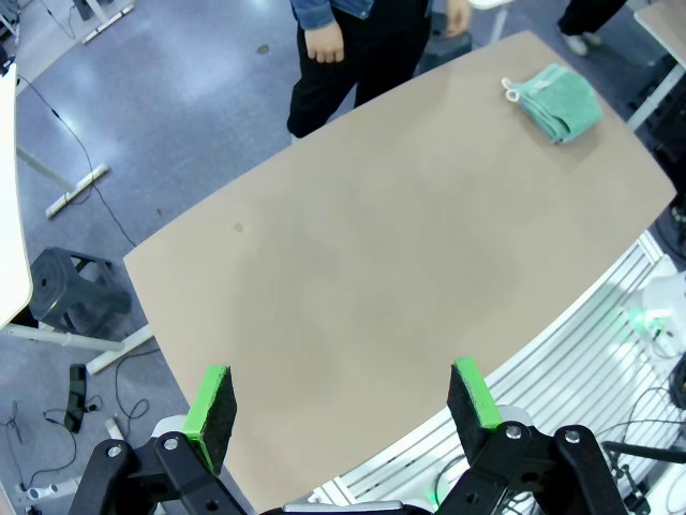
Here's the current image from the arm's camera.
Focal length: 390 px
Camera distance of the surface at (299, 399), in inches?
It's roughly 25.8 in from the lens.

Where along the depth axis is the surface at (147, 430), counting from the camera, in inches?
About 59.3 in from the camera.

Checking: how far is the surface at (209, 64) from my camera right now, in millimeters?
About 2017 mm.

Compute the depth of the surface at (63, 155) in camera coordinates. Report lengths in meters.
1.936 m, roughly.

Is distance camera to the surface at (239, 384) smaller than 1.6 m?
yes

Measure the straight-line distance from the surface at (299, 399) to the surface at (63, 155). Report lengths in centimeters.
Looks like 229.5 cm.

